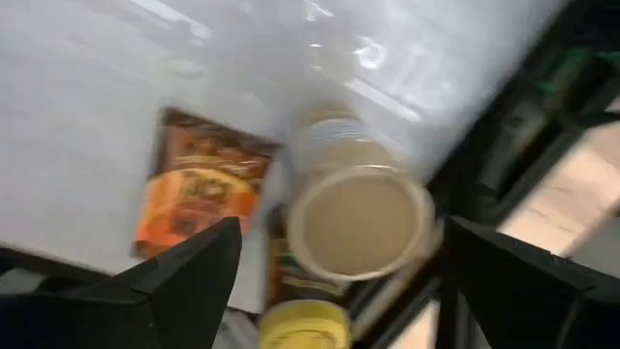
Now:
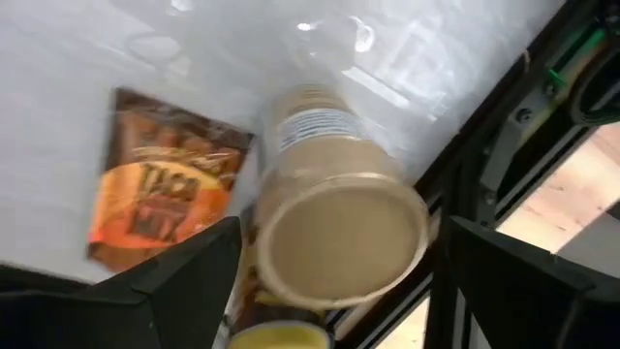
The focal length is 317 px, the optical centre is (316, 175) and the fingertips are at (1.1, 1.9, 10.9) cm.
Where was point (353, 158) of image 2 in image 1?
[364, 154]
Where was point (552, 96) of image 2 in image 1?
[543, 105]
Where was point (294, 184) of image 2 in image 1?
[319, 175]
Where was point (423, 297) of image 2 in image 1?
[431, 299]
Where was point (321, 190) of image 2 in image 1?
[340, 178]
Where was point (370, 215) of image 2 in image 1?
[379, 200]
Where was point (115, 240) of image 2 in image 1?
[158, 239]
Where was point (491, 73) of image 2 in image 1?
[485, 86]
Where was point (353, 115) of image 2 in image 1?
[364, 124]
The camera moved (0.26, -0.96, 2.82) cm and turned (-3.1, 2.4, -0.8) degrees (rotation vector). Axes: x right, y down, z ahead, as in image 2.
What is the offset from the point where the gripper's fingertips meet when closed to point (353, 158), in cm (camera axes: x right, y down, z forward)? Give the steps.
Same point in image 1: (364, 154)
Lens distortion: small
Corrected for the turn = (364, 154) rotated by (3.1, -2.4, 0.8) degrees = (351, 137)
Parallax in y = 137 - 158 = -21 px
Pixels from centre = 137 - 175 = -38 px
Depth = (focal length × move down - pixels from centre × move ahead) / parallax = (317 × (-0.96) - (-38) × 2.82) / (-21) = (-304.32 - (-107.16)) / (-21) = -197.16 / (-21) = 9.4 cm
Right of the camera = (x - centre x) × depth / focal length = (353 - 316) × 9.4 / 317 = 1.1 cm
Down from the camera = (y - centre y) × depth / focal length = (158 - 175) × 9.4 / 317 = -0.5 cm
Offset = (right, down, depth) - fingertips = (1.1, -0.5, 9.4) - (1.1, 1.9, 10.9) = (0.0, -2.4, -1.5) cm
Would the fingertips close on that exact spot? no
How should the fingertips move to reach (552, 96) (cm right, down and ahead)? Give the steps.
Same point in image 1: (543, 105)
Lens distortion: small
Corrected for the turn = (543, 105) rotated by (3.1, -2.4, 0.8) degrees = (527, 92)
Parallax in x = 527 - 552 = -25 px
Pixels from centre = 527 - 316 = 211 px
Depth = (focal length × move right - pixels from centre × move ahead) / parallax = (317 × 0.26 - 211 × 2.82) / (-25) = (82.42 - 595.02) / (-25) = -512.6 / (-25) = 20.5 cm
Right of the camera ≈ 15.5 cm
Down from the camera ≈ -5.2 cm
Offset = (right, down, depth) - fingertips = (15.5, -5.2, 20.5) - (1.1, 1.9, 10.9) = (14.4, -7.1, 9.6) cm
Would the fingertips close on that exact spot? no
